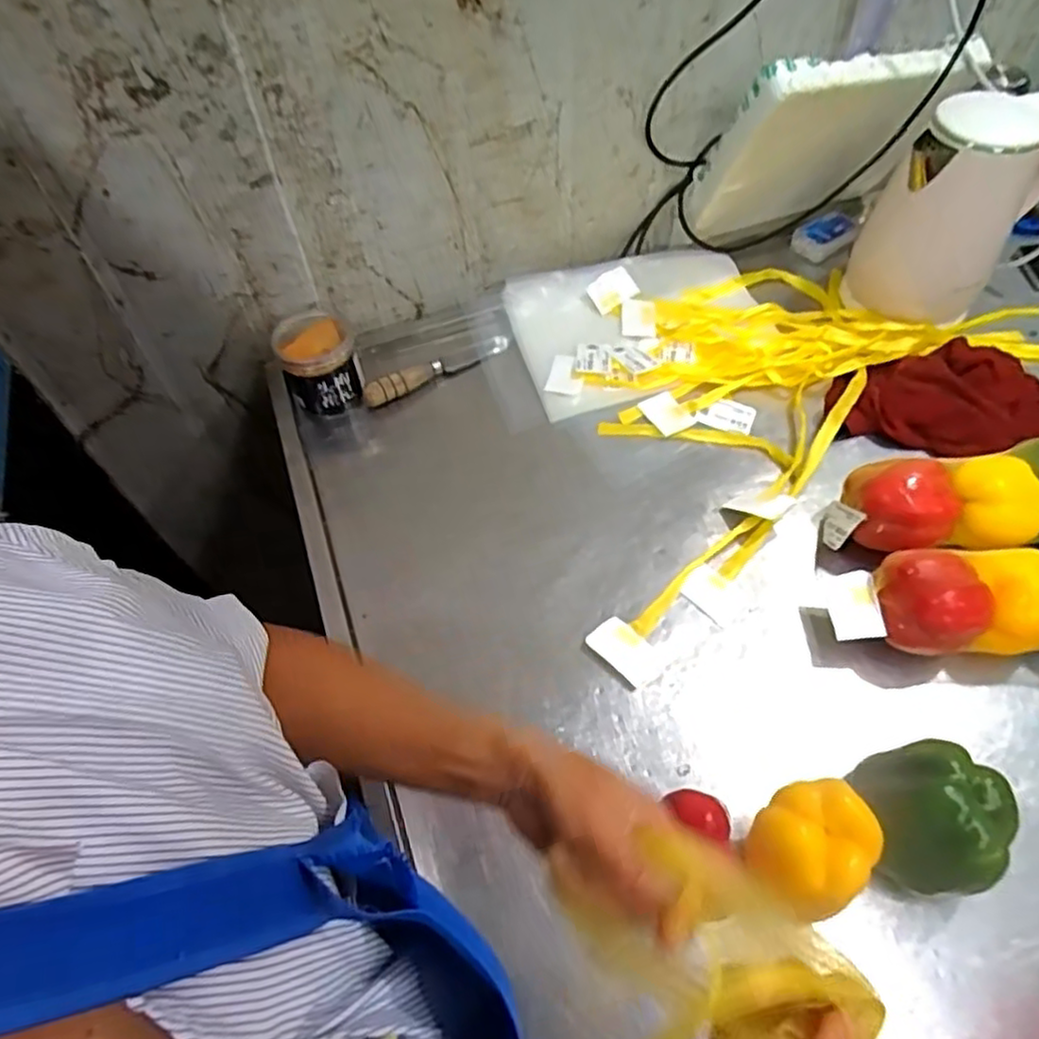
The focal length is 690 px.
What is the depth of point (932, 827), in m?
0.444
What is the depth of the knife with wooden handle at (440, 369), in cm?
80.8
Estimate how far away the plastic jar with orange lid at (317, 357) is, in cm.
77.9
